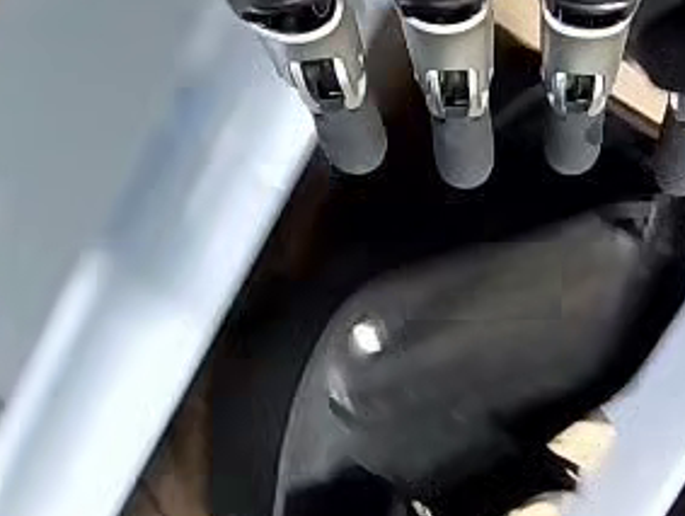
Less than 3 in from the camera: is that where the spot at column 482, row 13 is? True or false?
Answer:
false
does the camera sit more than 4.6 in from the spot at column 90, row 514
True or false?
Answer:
true
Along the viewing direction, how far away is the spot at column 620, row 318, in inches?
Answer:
16.4 in
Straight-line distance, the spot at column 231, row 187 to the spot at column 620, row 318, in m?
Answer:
0.284 m
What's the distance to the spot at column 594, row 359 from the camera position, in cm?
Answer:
42.2 cm
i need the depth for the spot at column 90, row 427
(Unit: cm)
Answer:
21.8 cm
